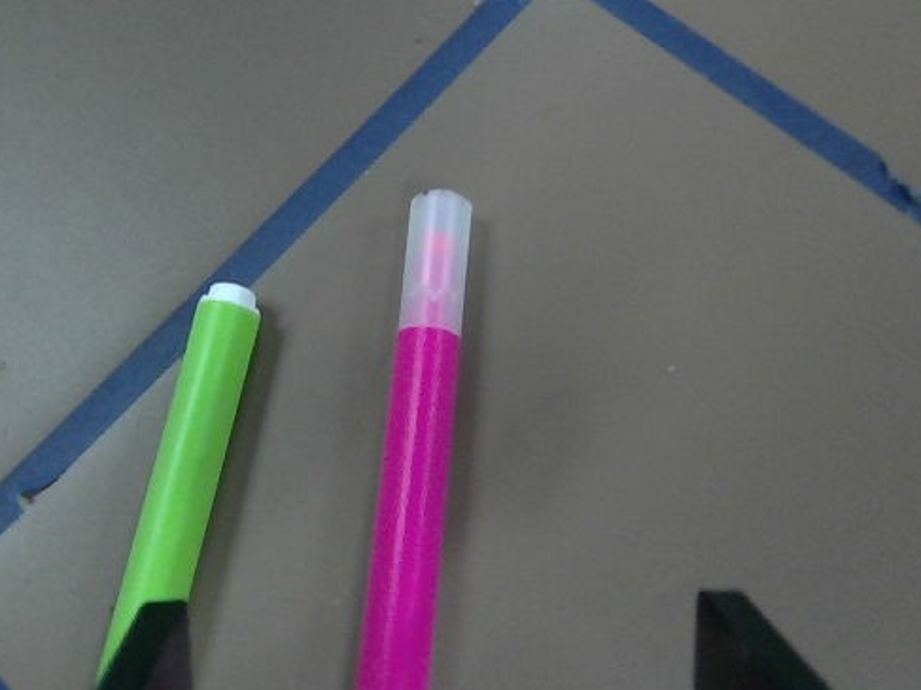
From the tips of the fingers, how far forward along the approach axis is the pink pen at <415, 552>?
Still 3.6 centimeters.

